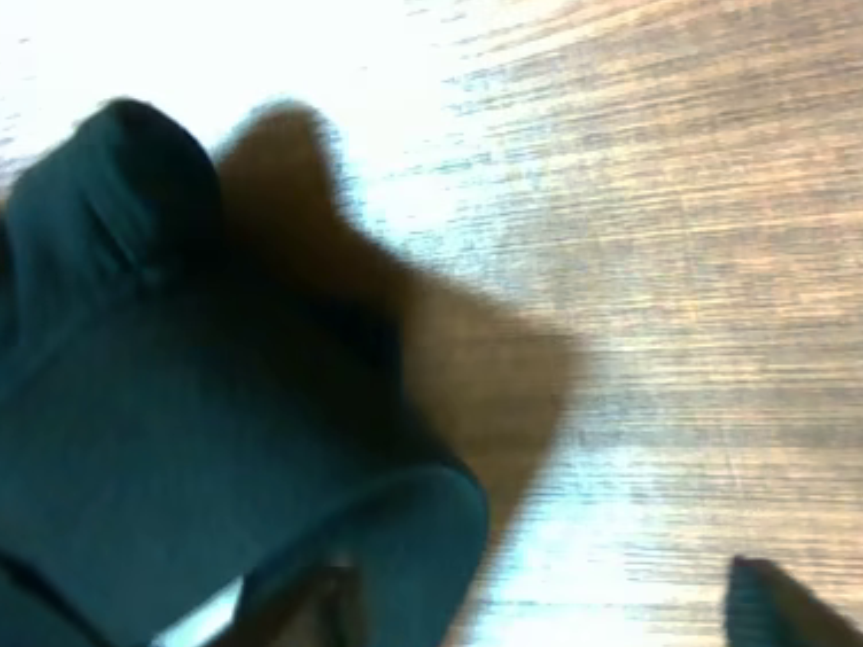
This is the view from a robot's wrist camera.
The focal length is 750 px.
> With 80 mm more along my pointing direction, would I still be short of the dark fabric at (95, 398)? Yes or no?
no
> Verify: TCP axis passes within 50 mm of the dark fabric at (95, 398). Yes or no?
no
